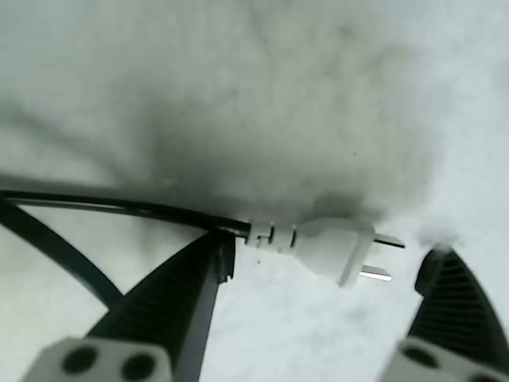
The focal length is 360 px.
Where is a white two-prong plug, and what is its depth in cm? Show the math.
Position in the image: (332, 246)
Edges: (313, 271), (334, 218)
Size in the image = sqrt((334 - 313)**2 + (271 - 218)**2) = 57 px
True size ~ 2.0 cm
Distance from the camera = focal length * true size / size in the image = 360 * 2.0 / 57 = 12.6 cm
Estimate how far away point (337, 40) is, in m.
0.100
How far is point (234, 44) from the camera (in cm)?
9.5
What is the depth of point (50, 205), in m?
0.098
